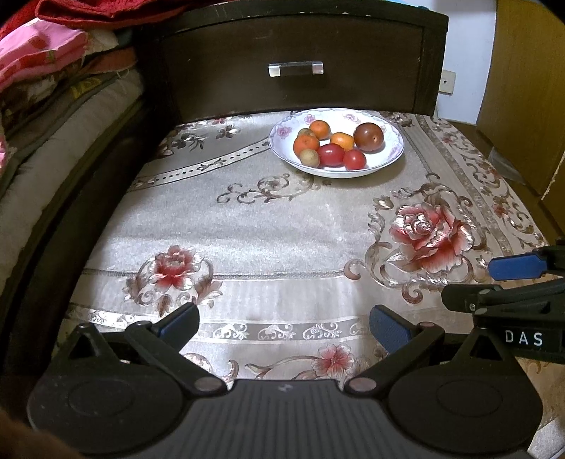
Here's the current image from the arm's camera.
Q: What's the distance between the cloth-covered table seen at (265, 229) and point (335, 367)? Roughly is fine.
A: 6 in
Q: Checking: how far is the cloth-covered table seen at (265, 229) from my camera right now? Roughly is fine.
A: 10 in
Q: dist point (417, 130) to point (189, 299)? Roughly is fine.
A: 17 in
